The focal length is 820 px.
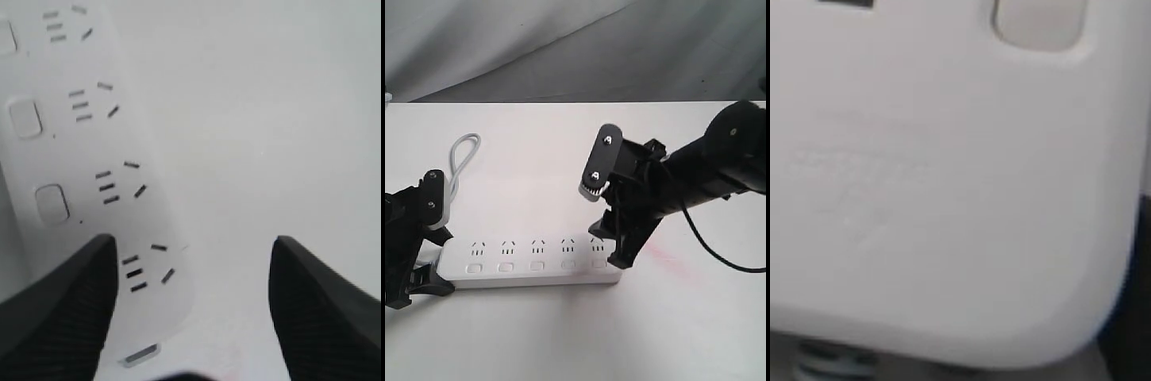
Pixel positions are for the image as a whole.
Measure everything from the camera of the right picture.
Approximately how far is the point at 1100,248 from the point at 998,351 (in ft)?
0.058

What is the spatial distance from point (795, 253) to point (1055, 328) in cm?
3.3

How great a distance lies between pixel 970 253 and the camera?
0.104 meters

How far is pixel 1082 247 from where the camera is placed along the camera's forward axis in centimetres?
10.4

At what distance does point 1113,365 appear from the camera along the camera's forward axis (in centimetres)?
8.2

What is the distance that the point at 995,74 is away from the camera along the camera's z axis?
0.341 ft

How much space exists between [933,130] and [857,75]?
0.039ft

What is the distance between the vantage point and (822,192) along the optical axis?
103 millimetres

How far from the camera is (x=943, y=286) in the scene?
0.104m

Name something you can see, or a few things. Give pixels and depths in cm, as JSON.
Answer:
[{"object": "power strip", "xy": [877, 127], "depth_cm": 10.3}]

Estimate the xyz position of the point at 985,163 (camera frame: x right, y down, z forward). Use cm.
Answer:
(0.3, -0.3, 10.4)

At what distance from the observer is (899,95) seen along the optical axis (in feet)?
0.338

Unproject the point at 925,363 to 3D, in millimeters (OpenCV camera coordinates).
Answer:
(-6, 27, 137)

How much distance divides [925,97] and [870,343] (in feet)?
0.103

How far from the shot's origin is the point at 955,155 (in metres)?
0.104
